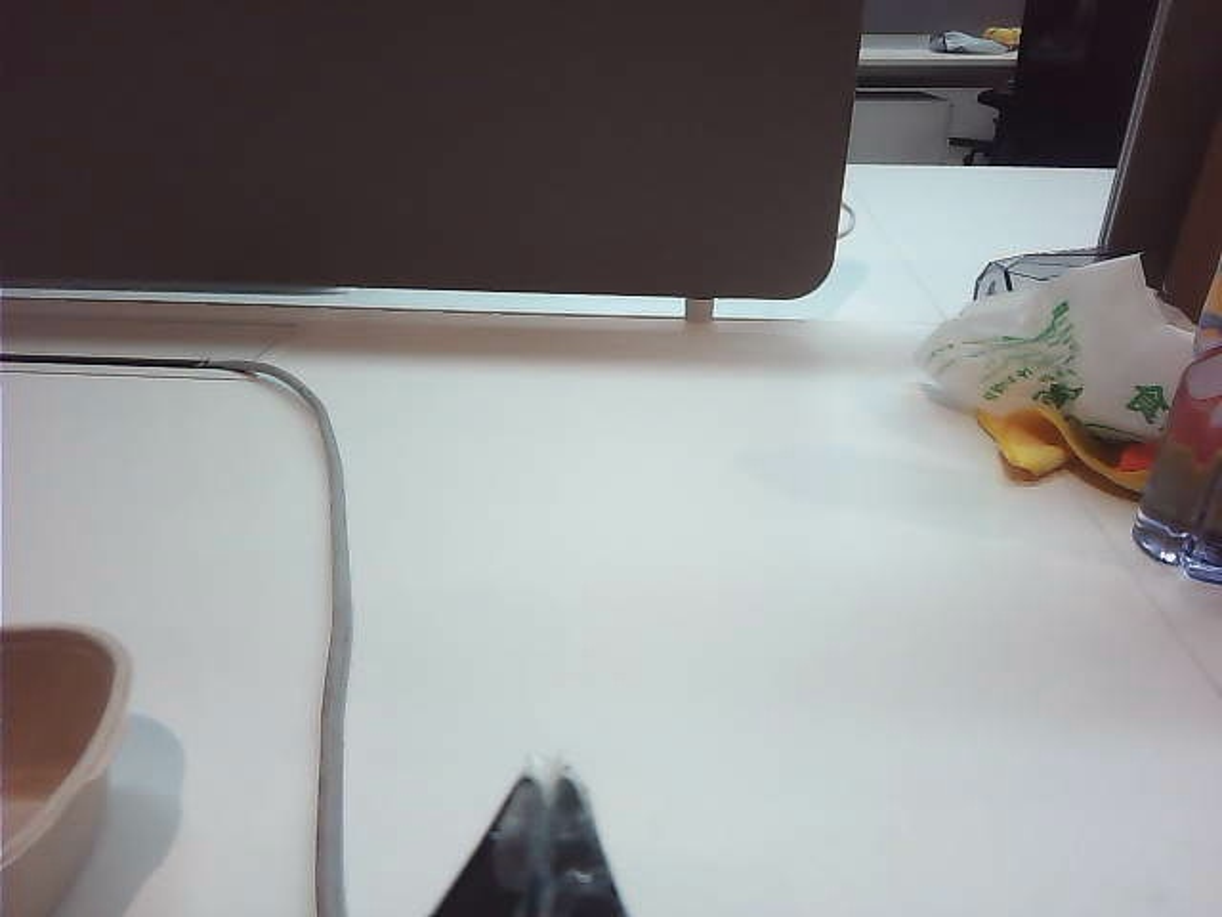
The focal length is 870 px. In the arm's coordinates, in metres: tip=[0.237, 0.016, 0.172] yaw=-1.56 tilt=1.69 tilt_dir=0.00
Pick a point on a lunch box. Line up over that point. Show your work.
Lunch box: at (54, 757)
Spot straight below the gripper: below the image
Error right in the image ≈ -0.191 m
Error up in the image ≈ 0.148 m
Image right, in the arm's axes = (cos(yaw), sin(yaw)) = (cos(-1.56), sin(-1.56)) = (0.011, -1.000)
Image up, in the arm's axes = (-sin(yaw), cos(yaw)) = (1.000, 0.011)
Move = error right × image right + error up × image up = -0.191 × (0.011, -1.000) + 0.148 × (1.000, 0.011) = (0.146, 0.193) m
New position = tip + move = (0.237, 0.016) + (0.146, 0.193) = (0.383, 0.209) m
Length of the move = √(0.146² + 0.193²) = 0.242 m
Lined up to begin with (within 0.02 m)? 0.242 ≥ 0.02, so no
